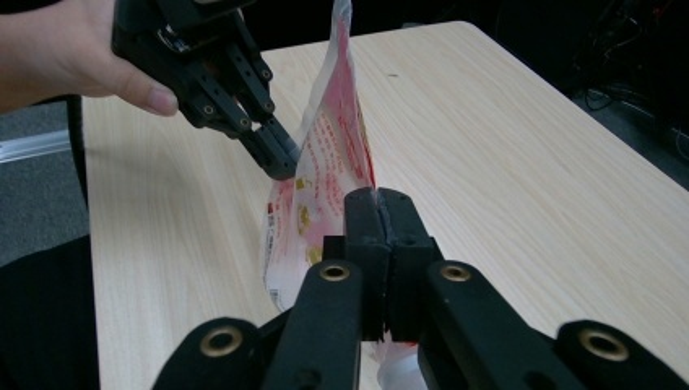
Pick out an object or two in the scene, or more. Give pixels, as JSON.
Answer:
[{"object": "bag", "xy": [329, 153]}]

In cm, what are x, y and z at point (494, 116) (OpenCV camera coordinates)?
(19.4, -10.1, 45.4)

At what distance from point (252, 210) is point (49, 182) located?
105.0 cm

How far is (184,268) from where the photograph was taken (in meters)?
0.293

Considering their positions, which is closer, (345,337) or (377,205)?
(345,337)

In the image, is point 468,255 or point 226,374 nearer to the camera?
point 226,374

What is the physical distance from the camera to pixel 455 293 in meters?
0.067

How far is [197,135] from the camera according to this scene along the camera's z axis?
386 mm

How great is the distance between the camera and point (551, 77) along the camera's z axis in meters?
1.387

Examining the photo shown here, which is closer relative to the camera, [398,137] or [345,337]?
[345,337]

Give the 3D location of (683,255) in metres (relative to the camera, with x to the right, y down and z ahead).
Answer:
(0.336, 0.061, 0.348)

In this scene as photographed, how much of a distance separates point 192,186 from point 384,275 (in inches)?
12.07

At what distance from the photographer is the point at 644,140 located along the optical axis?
1.450 m

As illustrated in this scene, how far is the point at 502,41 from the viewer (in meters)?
1.389

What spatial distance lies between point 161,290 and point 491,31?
149.7cm

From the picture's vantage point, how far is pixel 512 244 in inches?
13.29

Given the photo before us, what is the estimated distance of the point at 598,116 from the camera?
151.2cm

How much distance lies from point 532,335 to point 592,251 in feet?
1.169
